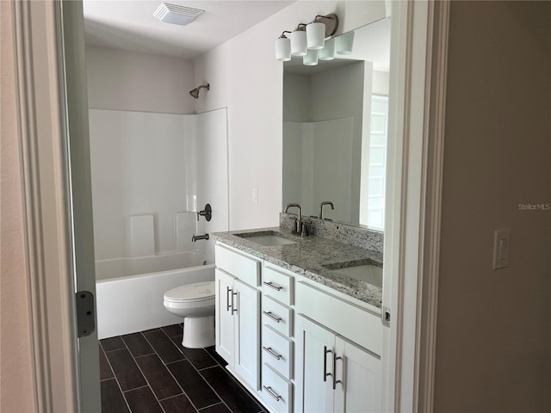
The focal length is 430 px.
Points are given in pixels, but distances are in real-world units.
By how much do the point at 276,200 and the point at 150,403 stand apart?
4.99ft

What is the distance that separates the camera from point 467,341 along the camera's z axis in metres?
1.29

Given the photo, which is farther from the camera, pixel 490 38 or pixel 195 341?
pixel 195 341

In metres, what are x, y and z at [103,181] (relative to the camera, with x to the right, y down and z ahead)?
(-1.62, -0.23, 4.10)

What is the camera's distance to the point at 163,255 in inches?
173

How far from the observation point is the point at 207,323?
10.6 ft

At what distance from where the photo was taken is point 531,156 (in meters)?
1.38

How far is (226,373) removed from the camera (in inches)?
110

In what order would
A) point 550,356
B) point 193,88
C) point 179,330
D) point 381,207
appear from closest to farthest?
1. point 550,356
2. point 381,207
3. point 179,330
4. point 193,88

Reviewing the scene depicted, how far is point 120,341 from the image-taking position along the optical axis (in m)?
3.30

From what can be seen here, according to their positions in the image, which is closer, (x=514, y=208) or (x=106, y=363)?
(x=514, y=208)

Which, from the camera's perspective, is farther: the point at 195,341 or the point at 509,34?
the point at 195,341

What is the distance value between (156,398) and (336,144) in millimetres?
1823

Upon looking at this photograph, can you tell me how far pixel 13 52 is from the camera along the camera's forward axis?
0.69 metres

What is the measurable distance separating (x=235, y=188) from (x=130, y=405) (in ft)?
6.18

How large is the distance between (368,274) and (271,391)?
2.65 feet

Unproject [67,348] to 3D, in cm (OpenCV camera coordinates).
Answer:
(-37, 25, 77)

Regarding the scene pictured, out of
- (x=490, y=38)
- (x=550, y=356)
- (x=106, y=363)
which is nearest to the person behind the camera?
(x=490, y=38)

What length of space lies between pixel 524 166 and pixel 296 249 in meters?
1.24

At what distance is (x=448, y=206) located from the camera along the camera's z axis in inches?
46.2

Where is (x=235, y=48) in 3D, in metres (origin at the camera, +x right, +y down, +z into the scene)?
(-0.33, -1.30, 3.57)

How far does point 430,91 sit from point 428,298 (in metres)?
0.54

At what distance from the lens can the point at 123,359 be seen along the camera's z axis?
9.87ft
